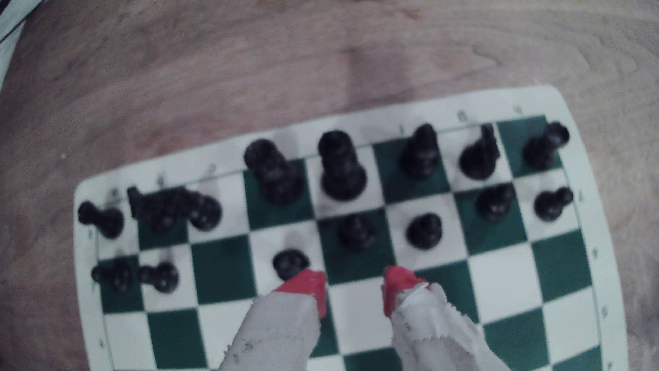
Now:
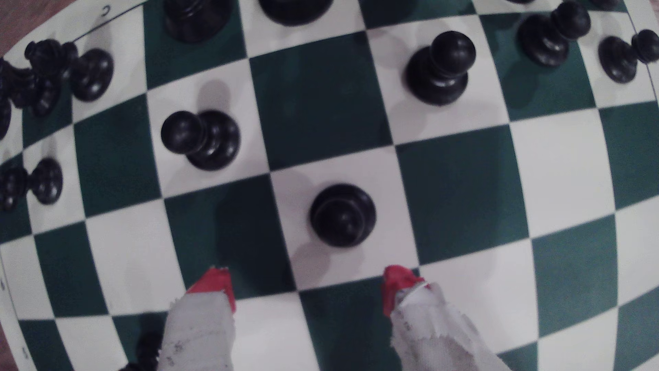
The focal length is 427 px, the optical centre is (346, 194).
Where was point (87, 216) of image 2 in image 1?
[199, 304]
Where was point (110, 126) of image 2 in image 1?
[221, 250]
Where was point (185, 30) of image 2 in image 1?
[276, 197]
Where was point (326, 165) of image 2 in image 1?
[360, 284]
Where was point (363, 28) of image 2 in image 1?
[384, 204]
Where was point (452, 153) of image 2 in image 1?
[432, 277]
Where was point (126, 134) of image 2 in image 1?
[234, 257]
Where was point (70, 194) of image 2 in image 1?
[186, 288]
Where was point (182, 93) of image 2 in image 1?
[274, 236]
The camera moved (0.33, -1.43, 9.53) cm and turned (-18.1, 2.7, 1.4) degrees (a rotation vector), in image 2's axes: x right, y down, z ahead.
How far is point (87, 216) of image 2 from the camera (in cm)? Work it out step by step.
In image 1: (199, 304)
Lens distortion: too large to triangulate
Estimated depth ≈ 12.8 cm
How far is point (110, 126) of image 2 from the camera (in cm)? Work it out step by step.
In image 1: (221, 250)
Lens distortion: too large to triangulate
Estimated depth ≈ 12.6 cm
